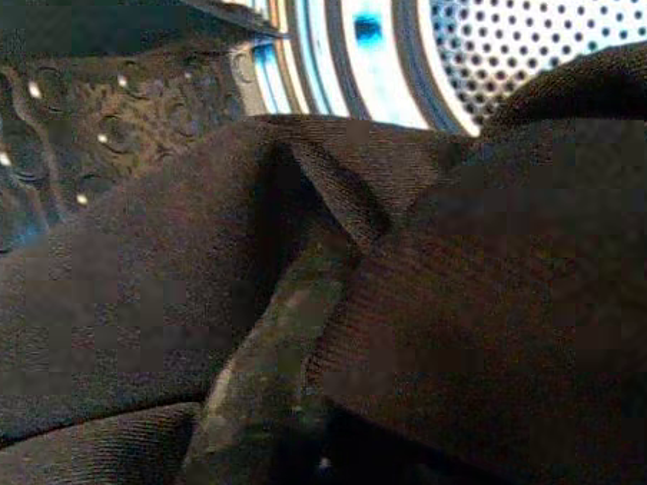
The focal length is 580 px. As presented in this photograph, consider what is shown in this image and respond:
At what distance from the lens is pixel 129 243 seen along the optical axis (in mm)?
88

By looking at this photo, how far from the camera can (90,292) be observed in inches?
3.39

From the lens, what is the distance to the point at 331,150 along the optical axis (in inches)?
3.62

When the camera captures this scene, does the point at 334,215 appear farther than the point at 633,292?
Yes

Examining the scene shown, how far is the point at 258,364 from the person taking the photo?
64mm

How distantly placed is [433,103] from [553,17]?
0.381 feet

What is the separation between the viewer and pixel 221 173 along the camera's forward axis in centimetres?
9.0

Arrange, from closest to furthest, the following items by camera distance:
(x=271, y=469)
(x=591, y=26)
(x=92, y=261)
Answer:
(x=271, y=469), (x=92, y=261), (x=591, y=26)

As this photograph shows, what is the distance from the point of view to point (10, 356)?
8.6cm

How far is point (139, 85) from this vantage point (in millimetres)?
389

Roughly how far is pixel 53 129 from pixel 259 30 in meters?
0.230

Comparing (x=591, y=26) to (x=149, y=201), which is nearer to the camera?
(x=149, y=201)

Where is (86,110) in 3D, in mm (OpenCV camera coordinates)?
(-134, -75, 335)

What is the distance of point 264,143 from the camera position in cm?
9.2

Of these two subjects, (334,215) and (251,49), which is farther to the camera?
(251,49)

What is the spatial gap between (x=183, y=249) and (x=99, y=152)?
0.898ft

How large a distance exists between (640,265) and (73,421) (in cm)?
7.8

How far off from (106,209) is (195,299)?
2.0 centimetres

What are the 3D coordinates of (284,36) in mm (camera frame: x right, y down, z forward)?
(-33, -173, 489)

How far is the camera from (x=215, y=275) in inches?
3.51

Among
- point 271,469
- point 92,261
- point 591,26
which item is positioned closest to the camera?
point 271,469

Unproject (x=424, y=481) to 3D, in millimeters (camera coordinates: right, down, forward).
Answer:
(11, 25, 60)
